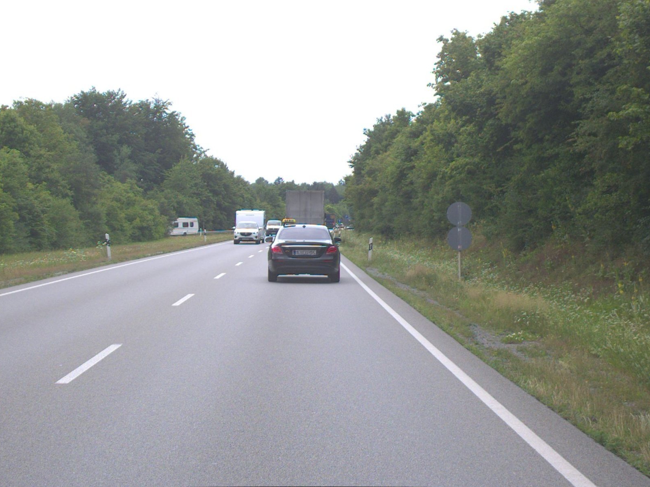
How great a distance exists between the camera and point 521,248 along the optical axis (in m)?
46.4

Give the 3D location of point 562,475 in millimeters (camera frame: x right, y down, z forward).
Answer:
(1424, 1383, 8372)

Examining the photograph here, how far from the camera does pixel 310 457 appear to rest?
896 cm

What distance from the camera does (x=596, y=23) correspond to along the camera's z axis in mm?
32568

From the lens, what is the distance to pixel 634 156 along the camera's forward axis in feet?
90.2

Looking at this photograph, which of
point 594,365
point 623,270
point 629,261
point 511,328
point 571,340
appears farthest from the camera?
point 629,261

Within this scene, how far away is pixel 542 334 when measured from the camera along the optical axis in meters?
19.4

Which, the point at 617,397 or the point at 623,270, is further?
the point at 623,270

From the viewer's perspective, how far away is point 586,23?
32482mm

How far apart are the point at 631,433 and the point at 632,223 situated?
23.2 metres

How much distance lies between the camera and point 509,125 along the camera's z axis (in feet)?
144

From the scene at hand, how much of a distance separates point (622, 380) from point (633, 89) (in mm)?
13976

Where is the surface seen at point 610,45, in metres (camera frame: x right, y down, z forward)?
(6.44, -4.44, 31.54)

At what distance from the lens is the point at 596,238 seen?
3710 centimetres

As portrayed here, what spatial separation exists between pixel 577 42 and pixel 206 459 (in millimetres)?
25659

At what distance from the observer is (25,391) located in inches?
485

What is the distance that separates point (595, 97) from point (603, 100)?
3.16 m

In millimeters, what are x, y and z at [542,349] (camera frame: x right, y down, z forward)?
(2598, 1259, 16693)

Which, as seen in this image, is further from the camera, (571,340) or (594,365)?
(571,340)

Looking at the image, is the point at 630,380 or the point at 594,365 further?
the point at 594,365

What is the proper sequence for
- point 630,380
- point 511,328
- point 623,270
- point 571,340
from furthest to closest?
point 623,270 > point 511,328 > point 571,340 > point 630,380

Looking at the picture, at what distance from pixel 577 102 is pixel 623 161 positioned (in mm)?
4456

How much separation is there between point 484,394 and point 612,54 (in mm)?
19874
